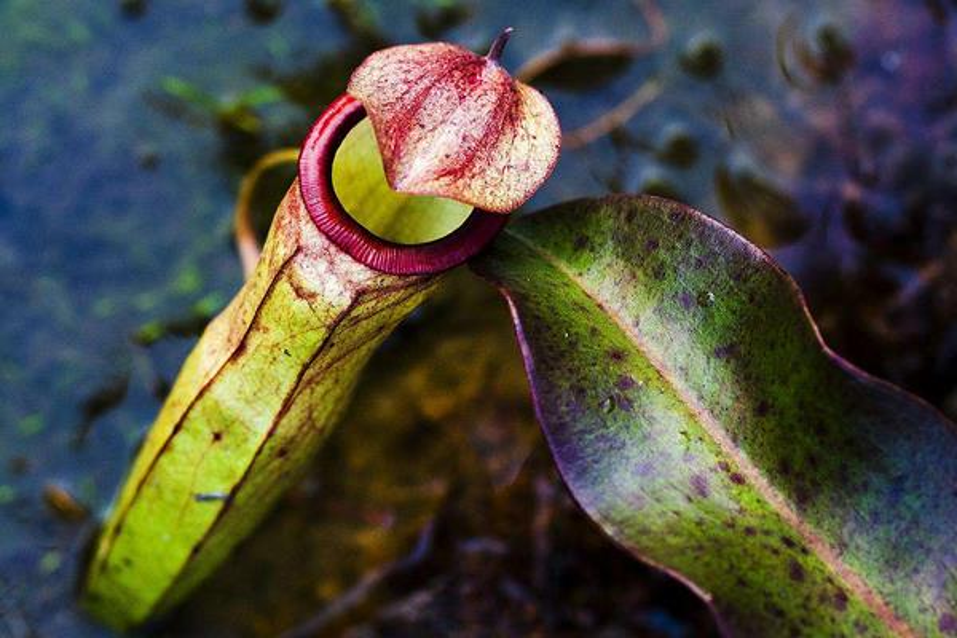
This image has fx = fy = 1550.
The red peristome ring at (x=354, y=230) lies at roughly 0.280 m from the camera.
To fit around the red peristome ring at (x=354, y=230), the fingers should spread 0.035 m.
